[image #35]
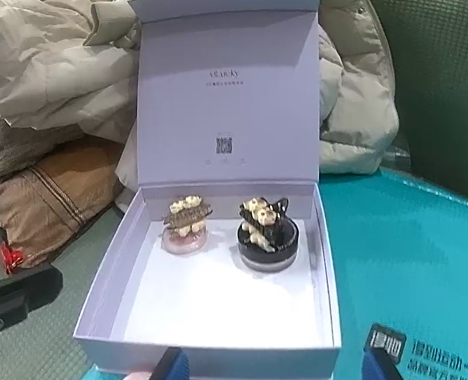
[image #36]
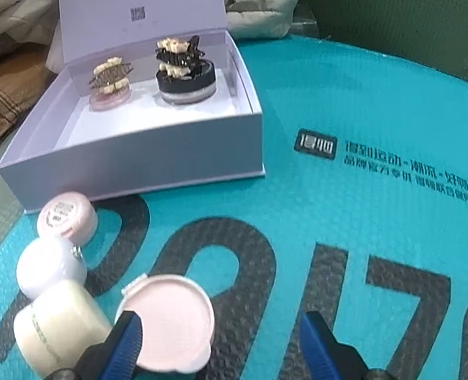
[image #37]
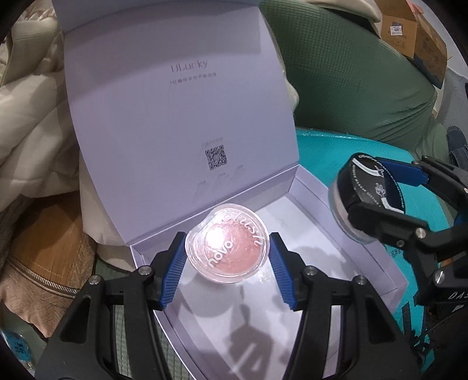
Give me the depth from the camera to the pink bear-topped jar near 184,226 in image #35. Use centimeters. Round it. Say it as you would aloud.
forty centimetres
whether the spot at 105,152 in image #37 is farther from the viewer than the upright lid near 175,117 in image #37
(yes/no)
no
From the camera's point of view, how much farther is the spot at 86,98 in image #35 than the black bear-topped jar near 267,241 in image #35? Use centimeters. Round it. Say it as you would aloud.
seven centimetres
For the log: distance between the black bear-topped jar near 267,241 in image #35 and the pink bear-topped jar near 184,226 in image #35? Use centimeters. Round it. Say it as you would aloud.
eleven centimetres
